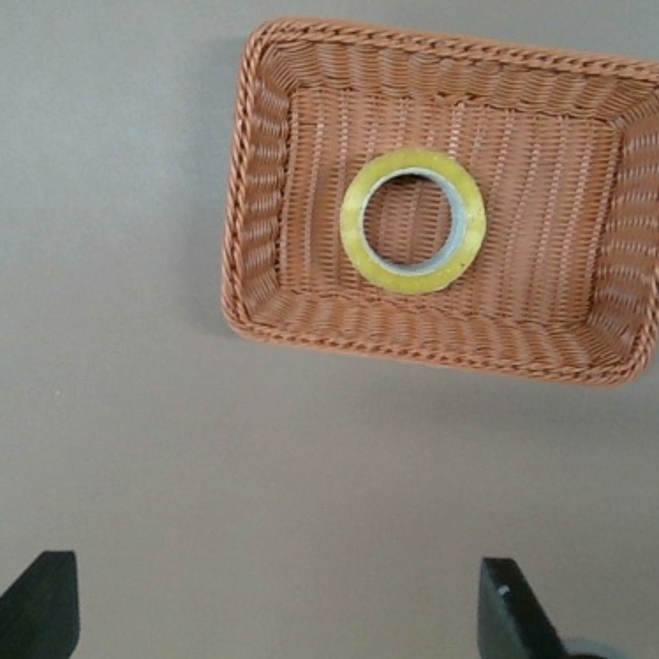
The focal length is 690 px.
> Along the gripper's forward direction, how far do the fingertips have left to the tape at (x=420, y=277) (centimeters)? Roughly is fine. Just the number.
40
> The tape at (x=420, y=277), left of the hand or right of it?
right
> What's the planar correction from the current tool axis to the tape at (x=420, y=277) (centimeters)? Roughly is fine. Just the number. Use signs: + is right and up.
9, 8
